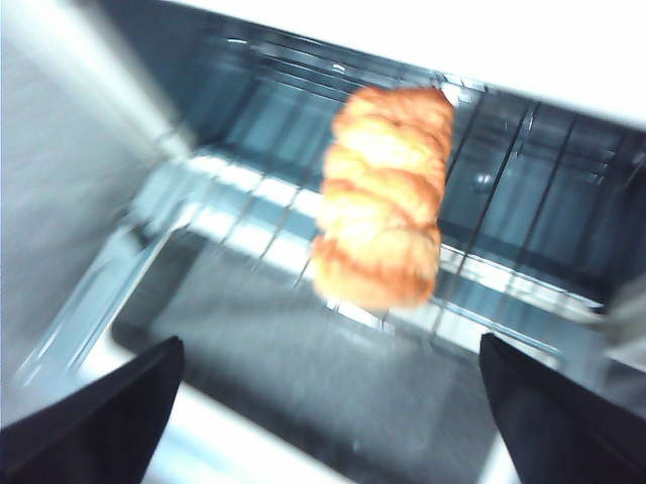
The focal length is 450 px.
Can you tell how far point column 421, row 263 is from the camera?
Roughly 17.9cm from the viewpoint.

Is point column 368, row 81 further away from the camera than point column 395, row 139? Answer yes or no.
Yes

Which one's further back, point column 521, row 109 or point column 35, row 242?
Point column 35, row 242, it's more distant.

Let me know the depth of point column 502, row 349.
Point column 502, row 349 sits about 11.0cm away.

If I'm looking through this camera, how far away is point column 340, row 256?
About 18.3cm.

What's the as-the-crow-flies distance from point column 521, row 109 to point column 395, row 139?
About 14.4cm, straight-line.

